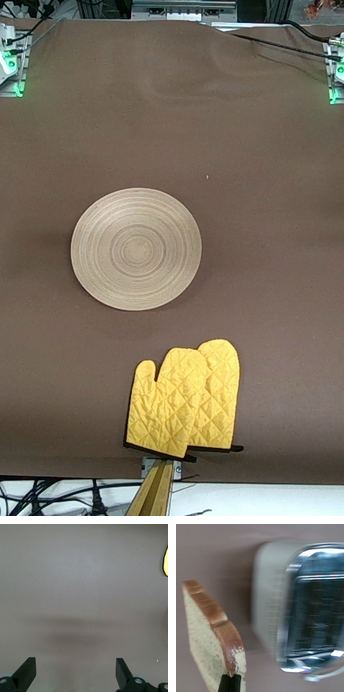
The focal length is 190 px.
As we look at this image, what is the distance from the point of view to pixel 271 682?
61.7 cm

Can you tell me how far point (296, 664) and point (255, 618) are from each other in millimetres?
150

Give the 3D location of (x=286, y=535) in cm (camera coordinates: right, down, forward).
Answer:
(6.3, -17.2, 46.0)

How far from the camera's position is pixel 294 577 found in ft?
0.977

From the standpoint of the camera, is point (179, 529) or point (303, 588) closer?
point (303, 588)

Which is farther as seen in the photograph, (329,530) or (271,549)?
(329,530)

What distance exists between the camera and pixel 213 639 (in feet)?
0.500

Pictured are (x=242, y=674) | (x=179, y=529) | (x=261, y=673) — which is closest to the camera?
(x=242, y=674)

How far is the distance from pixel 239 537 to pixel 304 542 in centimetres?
16.6

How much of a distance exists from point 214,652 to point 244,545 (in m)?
0.328

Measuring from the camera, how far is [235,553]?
43.0 centimetres

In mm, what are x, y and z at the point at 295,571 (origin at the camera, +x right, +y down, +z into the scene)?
(54, -55, 295)

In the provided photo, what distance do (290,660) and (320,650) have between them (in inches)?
2.72

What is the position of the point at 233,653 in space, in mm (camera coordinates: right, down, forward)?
(-21, 37, 146)

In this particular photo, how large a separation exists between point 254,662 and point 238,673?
42.9 centimetres

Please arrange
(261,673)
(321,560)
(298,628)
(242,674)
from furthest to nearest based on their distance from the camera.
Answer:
(261,673)
(298,628)
(321,560)
(242,674)

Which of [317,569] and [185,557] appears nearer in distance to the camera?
[317,569]

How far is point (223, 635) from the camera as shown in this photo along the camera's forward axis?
14.7 centimetres

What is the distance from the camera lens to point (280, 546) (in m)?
0.364

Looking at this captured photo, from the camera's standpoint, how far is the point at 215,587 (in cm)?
44.0

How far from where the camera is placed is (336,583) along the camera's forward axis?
33.4 centimetres

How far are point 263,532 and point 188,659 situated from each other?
37.5cm

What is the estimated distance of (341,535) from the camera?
0.512m
